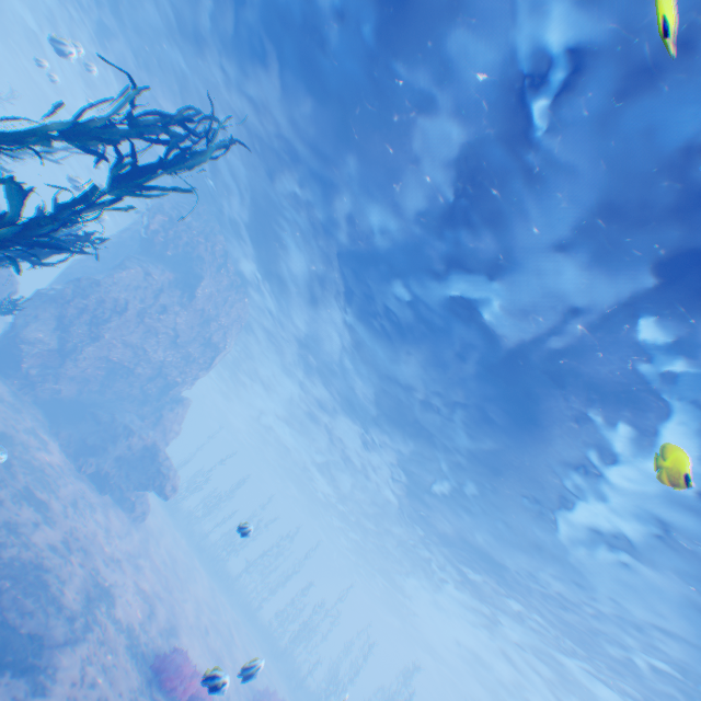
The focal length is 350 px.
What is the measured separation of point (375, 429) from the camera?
21625 mm

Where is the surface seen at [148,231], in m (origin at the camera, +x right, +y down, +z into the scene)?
(-11.37, -6.69, 19.72)

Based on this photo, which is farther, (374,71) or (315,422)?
(315,422)

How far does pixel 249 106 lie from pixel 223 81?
1625mm

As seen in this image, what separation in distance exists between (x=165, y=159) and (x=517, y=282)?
878 cm

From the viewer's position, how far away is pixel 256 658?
754cm

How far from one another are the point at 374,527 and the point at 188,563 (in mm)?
16832

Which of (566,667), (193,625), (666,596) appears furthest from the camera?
(566,667)

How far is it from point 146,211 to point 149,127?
16.4 m

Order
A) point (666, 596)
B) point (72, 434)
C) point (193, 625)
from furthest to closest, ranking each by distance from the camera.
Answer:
1. point (72, 434)
2. point (193, 625)
3. point (666, 596)

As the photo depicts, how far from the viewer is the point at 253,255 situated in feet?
67.5

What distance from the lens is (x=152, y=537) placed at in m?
19.8

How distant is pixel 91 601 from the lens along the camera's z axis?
9242 mm

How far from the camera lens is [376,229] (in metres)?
12.5

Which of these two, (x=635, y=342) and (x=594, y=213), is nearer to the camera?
(x=594, y=213)

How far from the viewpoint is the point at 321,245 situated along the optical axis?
1530 centimetres

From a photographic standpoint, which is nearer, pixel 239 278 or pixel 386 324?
pixel 386 324

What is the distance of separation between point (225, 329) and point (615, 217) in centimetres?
2127

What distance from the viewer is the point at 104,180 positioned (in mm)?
35406

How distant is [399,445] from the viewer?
20.4 m

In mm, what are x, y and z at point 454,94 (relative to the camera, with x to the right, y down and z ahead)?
(2452, -6060, 8305)

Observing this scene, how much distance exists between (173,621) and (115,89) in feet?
95.0

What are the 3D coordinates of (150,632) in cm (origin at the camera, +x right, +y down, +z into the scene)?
(-634, 895, 1112)
